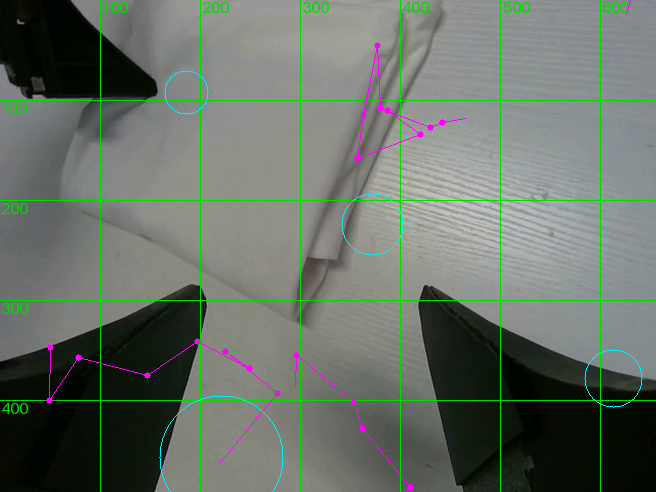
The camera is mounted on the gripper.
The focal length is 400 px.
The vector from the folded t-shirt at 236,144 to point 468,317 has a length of 10 inches.
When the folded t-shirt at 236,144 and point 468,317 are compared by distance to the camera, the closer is point 468,317.
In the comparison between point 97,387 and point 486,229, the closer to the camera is point 97,387.
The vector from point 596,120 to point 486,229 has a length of 3 inches.
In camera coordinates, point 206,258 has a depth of 12 inches.
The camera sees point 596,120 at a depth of 9 inches.
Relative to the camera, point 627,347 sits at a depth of 8 inches.
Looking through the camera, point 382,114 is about 11 inches away.
